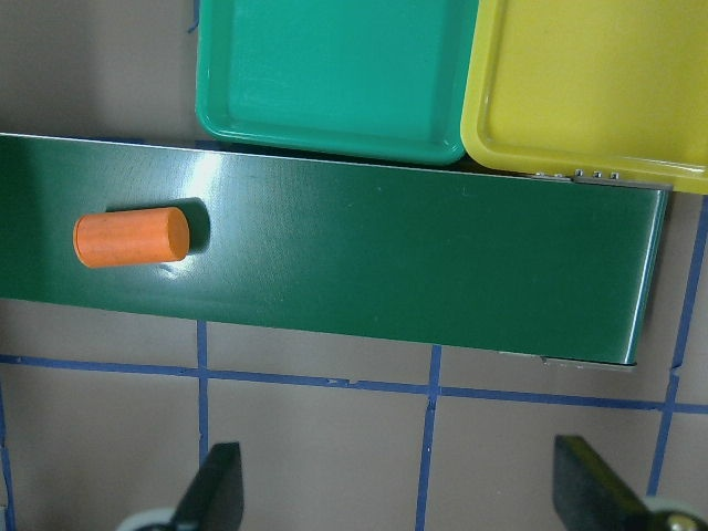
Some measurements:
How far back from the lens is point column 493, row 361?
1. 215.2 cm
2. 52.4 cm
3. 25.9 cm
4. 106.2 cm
2. 52.4 cm
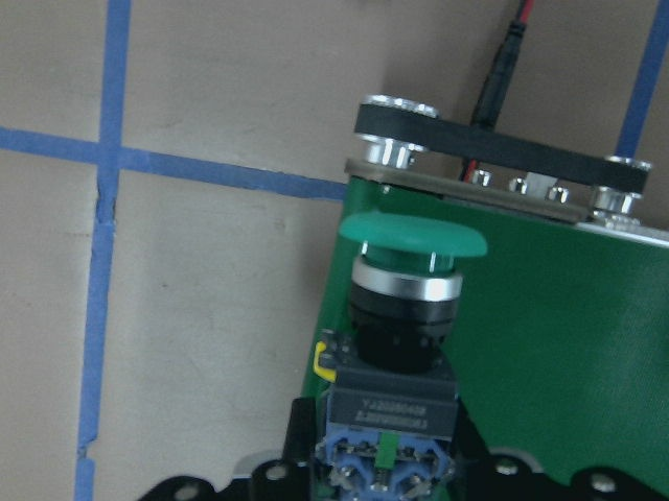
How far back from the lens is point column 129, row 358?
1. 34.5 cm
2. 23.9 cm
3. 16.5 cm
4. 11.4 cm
2. 23.9 cm
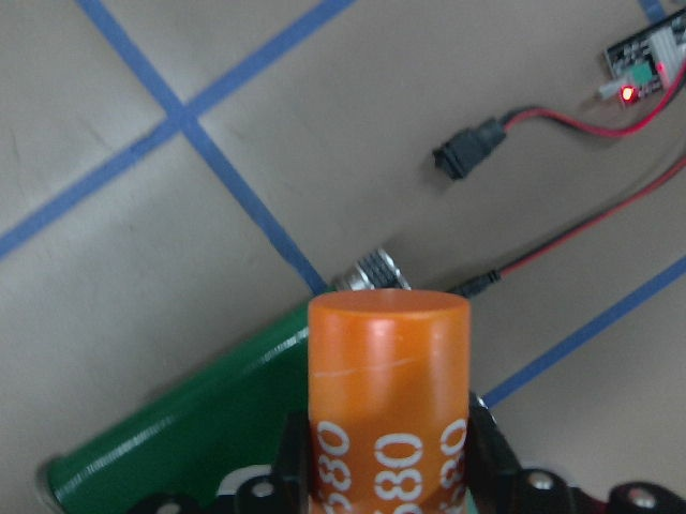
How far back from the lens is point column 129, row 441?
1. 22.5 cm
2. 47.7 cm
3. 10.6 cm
1. 22.5 cm
